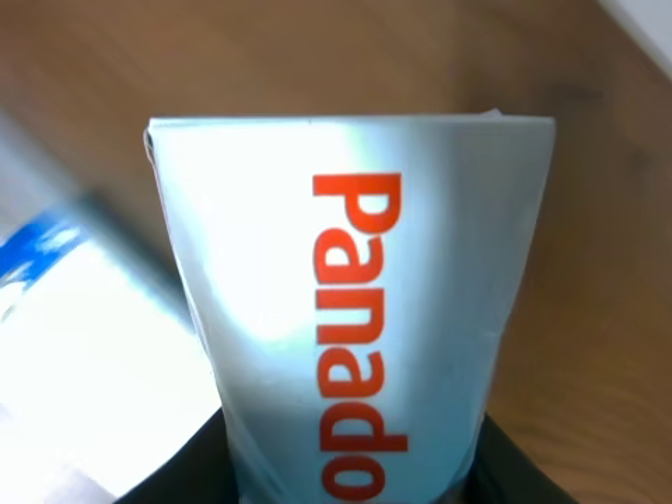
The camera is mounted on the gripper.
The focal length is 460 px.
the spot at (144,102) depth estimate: 30.4 centimeters
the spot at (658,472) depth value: 39.1 centimeters
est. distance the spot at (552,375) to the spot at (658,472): 14.7 centimeters
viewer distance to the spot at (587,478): 37.9 centimeters
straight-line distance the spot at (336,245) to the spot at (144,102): 29.5 centimeters
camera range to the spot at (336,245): 5.7 centimeters
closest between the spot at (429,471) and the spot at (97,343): The spot at (429,471)
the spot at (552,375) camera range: 36.7 centimeters
